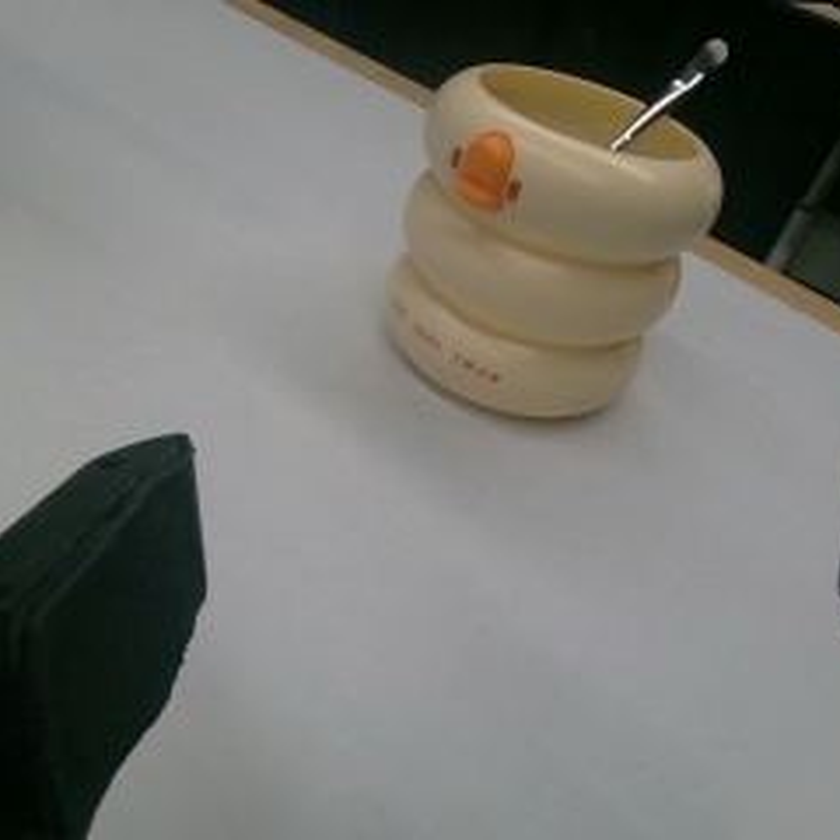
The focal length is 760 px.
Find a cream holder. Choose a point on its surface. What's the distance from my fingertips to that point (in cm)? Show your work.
Where the fingertips would meet: at (513, 464), depth ≈ 11.2 cm
Cream holder: at (551, 218), depth ≈ 22.5 cm
Ahead = object depth - fingertip depth = 22.5 - 11.2 = 11.3 cm
Right of the fingertips ≈ 2.0 cm
Down from the fingertips ≈ -6.6 cm
Straight-line distance = sqrt(ahead^2 + right^2 + down^2) = sqrt(11.3^2 + 2.0^2 + (-6.6)^2) = 13.2 cm
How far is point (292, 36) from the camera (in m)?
0.595
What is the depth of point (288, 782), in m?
0.160
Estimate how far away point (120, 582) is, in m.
0.074
